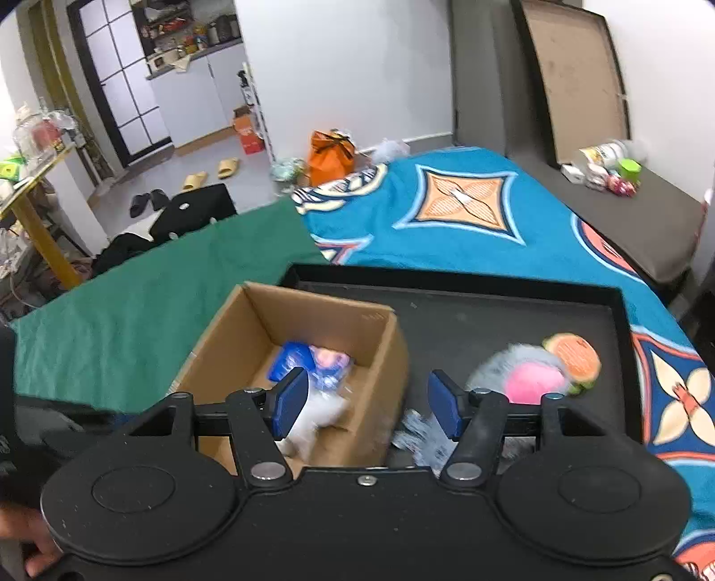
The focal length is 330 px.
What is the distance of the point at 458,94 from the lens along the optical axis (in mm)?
1416

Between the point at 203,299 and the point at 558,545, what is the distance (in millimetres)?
501

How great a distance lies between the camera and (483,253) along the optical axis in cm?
43.3

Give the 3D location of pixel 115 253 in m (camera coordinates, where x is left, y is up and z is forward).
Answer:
(1.006, 0.161, 1.047)

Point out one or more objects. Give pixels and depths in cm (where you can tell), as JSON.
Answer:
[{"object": "burger plush", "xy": [574, 358], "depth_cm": 26.8}, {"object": "blue patterned blanket", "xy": [469, 210], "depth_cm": 49.3}, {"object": "blue tissue pack", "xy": [293, 360]}, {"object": "orange bag", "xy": [331, 150], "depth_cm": 130.0}, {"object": "open cardboard box", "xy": [250, 313], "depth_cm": 32.0}, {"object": "black tray", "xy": [492, 309], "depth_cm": 36.1}]

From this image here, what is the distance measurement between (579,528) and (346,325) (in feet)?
0.862

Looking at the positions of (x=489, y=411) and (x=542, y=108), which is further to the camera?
(x=542, y=108)

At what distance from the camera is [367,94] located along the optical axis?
4.449 ft

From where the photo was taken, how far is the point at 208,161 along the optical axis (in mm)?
2010

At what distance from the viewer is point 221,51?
5.884 feet

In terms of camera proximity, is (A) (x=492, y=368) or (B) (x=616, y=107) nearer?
(A) (x=492, y=368)

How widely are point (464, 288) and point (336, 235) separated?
0.219m

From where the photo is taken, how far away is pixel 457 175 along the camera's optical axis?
561 mm

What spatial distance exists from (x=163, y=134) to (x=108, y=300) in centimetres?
286.3

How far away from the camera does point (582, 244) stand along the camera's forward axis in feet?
1.318

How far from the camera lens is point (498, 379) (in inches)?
9.40

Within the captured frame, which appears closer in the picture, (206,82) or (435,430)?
(435,430)

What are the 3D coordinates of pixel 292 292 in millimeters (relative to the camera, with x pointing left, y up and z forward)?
(66, 2, 289)
